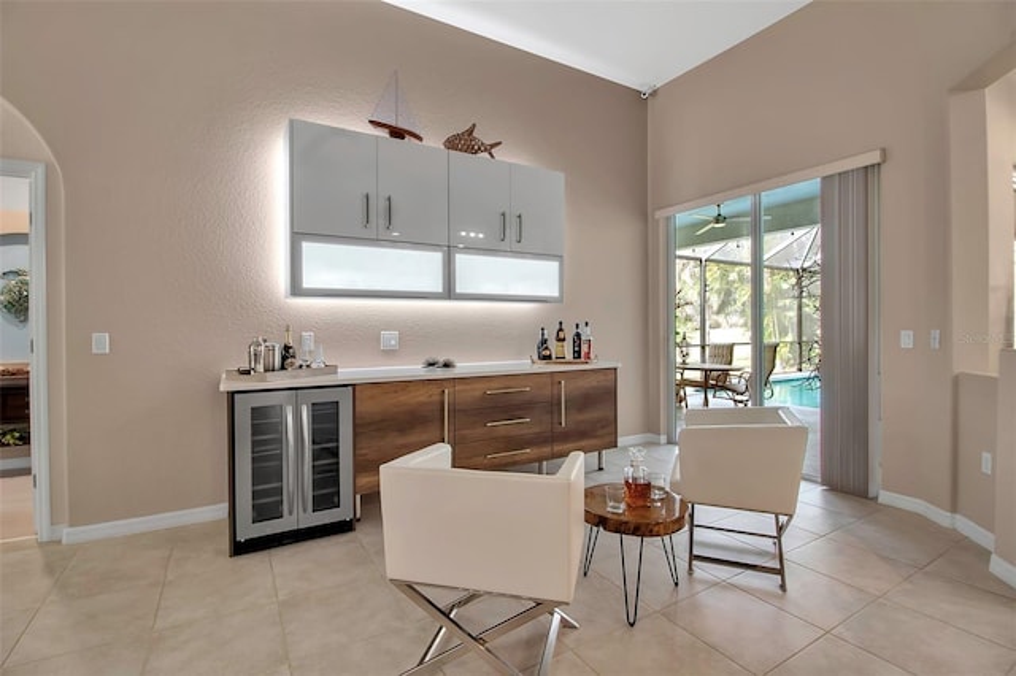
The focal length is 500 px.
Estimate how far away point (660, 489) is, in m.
2.314
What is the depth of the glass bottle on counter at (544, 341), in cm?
427.3
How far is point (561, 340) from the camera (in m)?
4.285
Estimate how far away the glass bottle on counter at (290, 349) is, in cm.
306.6
